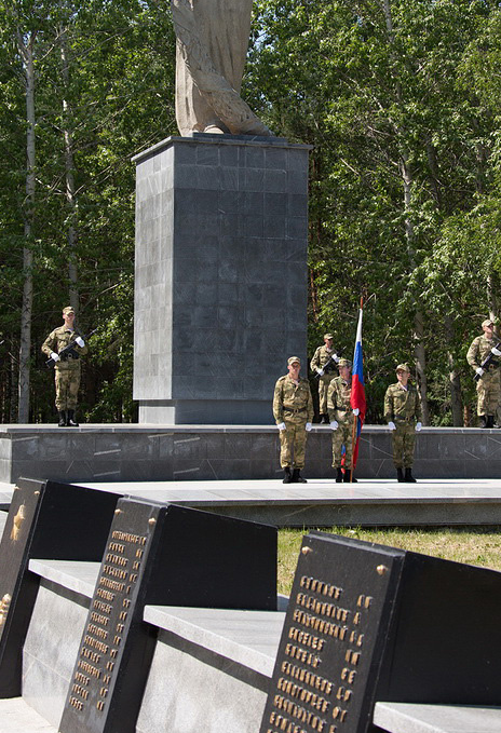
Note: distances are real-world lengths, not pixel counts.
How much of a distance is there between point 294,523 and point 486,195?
17213 mm

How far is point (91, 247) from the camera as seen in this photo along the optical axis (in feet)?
103

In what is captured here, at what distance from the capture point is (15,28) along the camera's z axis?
30924 millimetres

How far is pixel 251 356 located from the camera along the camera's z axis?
17.9 m

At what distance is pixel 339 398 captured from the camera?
53.2ft

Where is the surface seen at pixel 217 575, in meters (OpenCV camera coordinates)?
(-0.12, 0.79, 4.87)

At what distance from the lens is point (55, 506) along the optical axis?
6.42 meters

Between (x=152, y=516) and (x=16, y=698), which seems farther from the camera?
(x=16, y=698)

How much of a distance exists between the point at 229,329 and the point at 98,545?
37.6 feet

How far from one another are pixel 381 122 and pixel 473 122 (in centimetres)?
223

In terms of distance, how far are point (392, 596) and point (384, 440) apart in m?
14.4

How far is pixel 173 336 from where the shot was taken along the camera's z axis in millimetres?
17600

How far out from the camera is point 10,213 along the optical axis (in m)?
30.7

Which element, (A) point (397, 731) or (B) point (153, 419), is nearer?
(A) point (397, 731)

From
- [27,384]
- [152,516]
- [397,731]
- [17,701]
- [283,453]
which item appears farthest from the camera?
[27,384]

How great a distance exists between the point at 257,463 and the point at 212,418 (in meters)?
1.46

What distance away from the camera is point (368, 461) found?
17237mm

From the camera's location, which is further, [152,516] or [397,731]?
[152,516]

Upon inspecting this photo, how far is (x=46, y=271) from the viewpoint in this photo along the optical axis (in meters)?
31.1

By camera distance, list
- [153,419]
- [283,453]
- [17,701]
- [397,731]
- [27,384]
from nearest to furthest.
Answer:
[397,731] → [17,701] → [283,453] → [153,419] → [27,384]

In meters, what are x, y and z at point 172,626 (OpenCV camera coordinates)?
(-0.27, 0.89, 4.43)

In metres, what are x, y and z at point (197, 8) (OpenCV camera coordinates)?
(-0.79, -5.25, 18.52)

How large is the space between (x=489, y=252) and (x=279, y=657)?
22.4m
